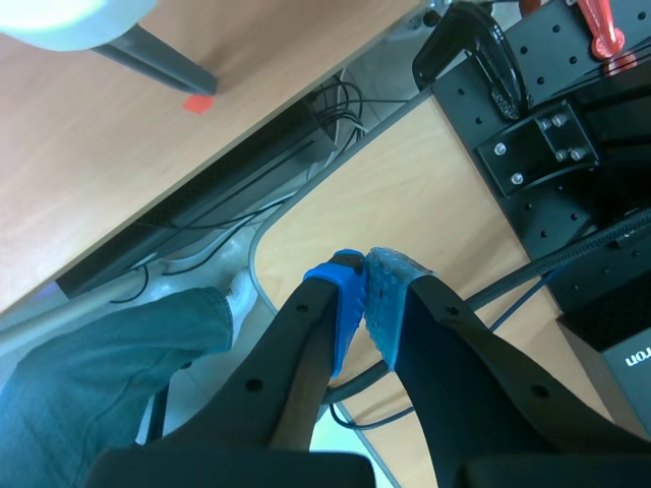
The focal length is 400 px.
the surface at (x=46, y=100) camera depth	397 mm
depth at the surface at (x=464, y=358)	81 mm
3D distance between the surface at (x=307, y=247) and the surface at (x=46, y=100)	302 mm
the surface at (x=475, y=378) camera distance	77 mm
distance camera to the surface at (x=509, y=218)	370 mm
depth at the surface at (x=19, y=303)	453 mm
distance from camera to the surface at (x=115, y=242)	571 mm
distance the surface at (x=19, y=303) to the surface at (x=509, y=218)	536 mm
